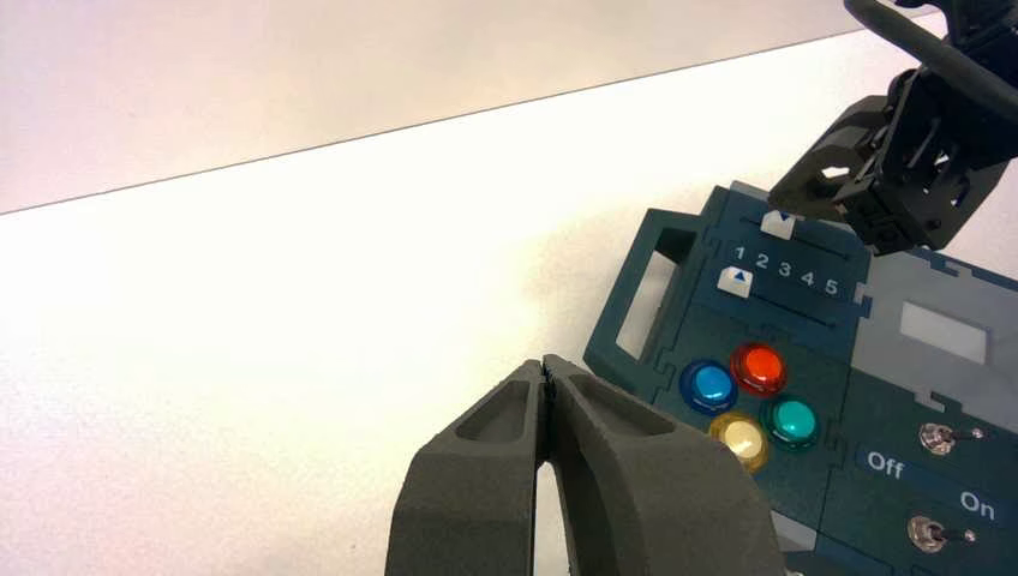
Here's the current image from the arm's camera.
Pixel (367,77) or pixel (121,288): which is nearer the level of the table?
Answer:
Pixel (121,288)
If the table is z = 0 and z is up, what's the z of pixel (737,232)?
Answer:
8.6 centimeters
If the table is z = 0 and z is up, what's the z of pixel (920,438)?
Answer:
8.8 centimeters
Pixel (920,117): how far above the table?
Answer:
21.2 centimeters
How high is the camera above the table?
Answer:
38.2 centimeters
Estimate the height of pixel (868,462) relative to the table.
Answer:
8.7 centimeters
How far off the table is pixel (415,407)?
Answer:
0.0 centimeters
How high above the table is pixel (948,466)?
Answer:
8.7 centimeters
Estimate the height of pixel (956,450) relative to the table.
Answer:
8.7 centimeters
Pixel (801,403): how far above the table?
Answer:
9.5 centimeters
